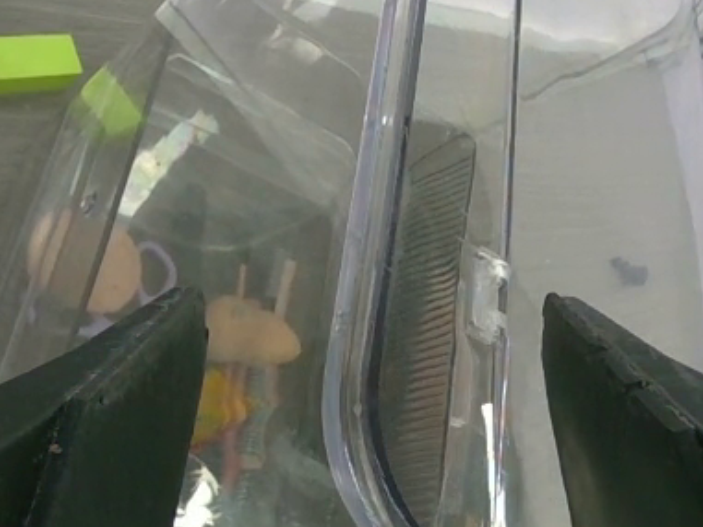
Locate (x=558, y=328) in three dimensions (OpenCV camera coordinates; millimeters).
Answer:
(34, 11, 131)

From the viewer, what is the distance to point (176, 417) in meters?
0.13

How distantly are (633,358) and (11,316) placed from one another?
375 mm

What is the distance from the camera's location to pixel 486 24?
187mm

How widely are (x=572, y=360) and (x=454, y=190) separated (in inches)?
2.07

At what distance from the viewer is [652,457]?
8.8 cm

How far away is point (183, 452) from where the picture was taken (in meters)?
0.14

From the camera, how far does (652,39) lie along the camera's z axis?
11.40 inches

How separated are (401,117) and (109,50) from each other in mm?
384

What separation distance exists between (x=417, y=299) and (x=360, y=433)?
0.03m

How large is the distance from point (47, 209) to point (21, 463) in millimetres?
384

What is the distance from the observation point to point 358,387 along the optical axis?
5.45 inches

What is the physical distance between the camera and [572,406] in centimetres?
12.3

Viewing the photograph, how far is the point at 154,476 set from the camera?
120mm

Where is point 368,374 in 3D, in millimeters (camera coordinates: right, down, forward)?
(3, 19, 139)

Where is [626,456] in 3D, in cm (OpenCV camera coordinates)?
(3.4, 2.3, 9.7)

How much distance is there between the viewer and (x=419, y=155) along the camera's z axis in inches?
6.20
